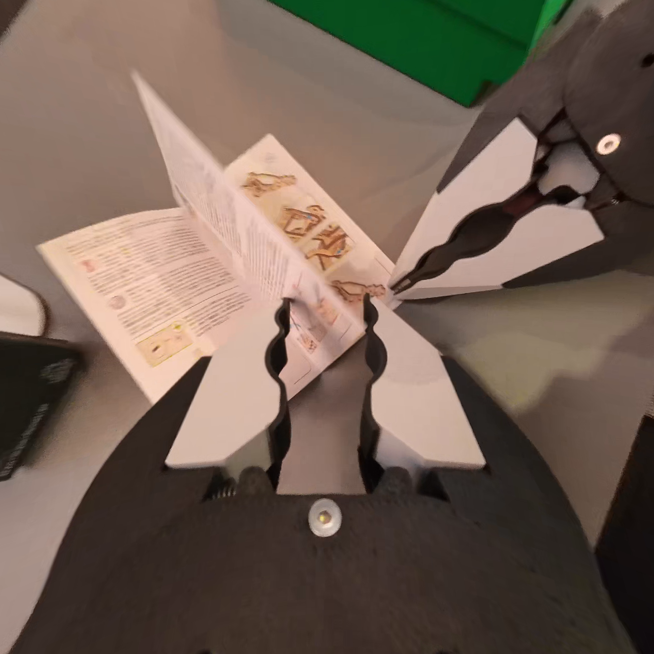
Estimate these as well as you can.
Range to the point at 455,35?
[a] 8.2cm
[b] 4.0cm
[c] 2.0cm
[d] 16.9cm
[d]
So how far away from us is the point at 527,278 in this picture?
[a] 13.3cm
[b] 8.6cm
[a]
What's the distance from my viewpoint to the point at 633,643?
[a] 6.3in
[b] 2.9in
[a]
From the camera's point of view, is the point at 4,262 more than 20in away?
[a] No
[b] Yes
[a]
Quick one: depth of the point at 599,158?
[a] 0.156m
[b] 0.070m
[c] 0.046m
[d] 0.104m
[d]
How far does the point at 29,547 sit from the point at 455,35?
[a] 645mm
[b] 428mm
[b]
